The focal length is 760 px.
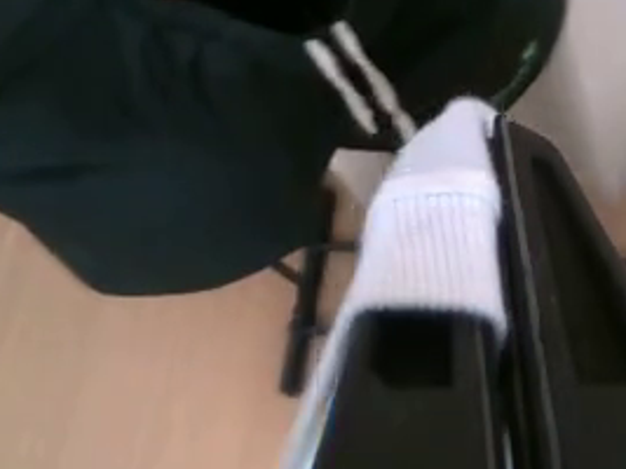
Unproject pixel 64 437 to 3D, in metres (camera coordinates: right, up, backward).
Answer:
(-0.487, -0.401, -1.639)

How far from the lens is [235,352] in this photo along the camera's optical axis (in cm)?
157.7

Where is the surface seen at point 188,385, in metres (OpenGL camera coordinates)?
(-0.238, -0.296, -1.587)

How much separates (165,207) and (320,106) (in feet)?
0.44

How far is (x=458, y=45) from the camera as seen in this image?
0.64m

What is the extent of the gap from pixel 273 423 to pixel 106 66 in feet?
3.60

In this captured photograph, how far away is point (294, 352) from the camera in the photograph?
4.861ft

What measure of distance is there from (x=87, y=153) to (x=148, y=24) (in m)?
0.10

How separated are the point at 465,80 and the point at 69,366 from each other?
128.8 centimetres

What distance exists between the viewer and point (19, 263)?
1891mm

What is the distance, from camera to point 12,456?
1664 millimetres

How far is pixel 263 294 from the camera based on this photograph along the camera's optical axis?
5.278 ft

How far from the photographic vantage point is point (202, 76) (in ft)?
1.65

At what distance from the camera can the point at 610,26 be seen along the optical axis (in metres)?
0.89

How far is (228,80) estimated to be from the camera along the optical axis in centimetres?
51.1

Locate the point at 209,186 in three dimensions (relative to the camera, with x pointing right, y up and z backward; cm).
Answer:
(-7.3, 3.6, -56.9)

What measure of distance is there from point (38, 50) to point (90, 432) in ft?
4.22

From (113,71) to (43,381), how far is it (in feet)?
4.49
